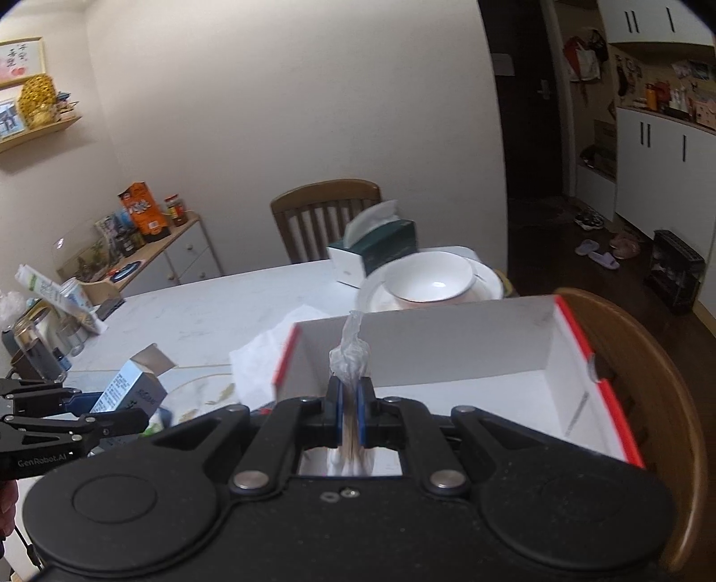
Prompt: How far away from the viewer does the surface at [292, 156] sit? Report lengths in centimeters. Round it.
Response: ~118 cm

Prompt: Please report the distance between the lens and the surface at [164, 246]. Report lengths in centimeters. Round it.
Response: ~110 cm

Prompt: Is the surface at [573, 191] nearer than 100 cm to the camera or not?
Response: No

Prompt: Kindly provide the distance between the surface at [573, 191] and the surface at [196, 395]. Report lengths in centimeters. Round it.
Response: ~316 cm

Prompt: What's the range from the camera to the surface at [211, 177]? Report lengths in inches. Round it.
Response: ~49 in

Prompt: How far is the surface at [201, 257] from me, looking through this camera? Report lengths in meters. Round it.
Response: ~1.33 m

